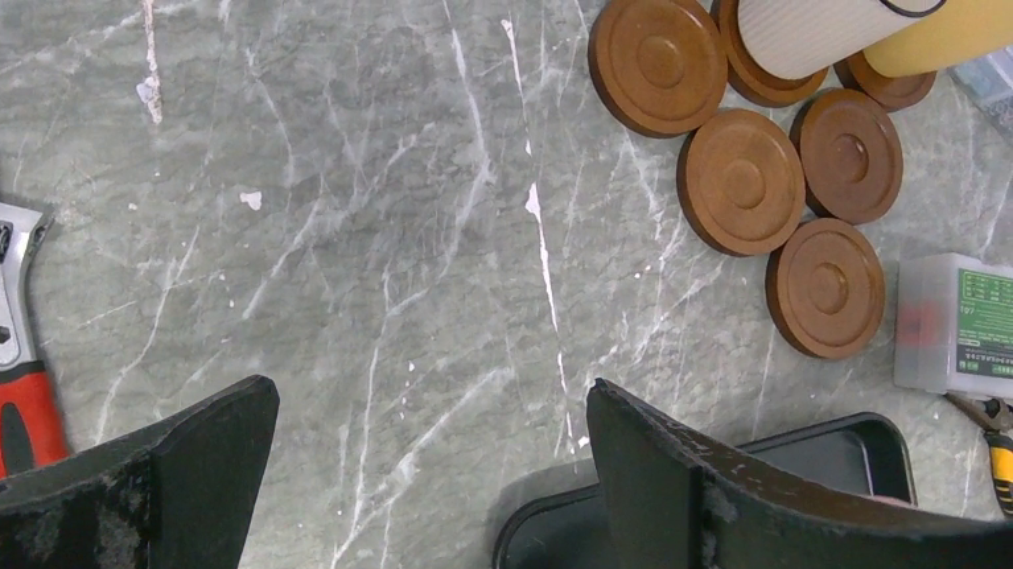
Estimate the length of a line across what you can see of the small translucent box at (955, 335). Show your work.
True size ~ 10.4 cm
Edge pixels: (953, 390), (959, 255)
Size in pixels = sqrt((959 - 953)**2 + (390 - 255)**2) = 135 px
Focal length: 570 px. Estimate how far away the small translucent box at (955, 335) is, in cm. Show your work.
Depth = focal length * true size / size in pixels = 570 * 10.4 / 135 = 43.9 cm
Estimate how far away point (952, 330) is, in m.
0.429
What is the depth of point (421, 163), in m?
0.362
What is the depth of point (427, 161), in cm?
36.3
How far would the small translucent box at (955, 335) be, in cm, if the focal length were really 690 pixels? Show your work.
Depth = focal length * true size / size in pixels = 690 * 10.4 / 135 = 53.2 cm
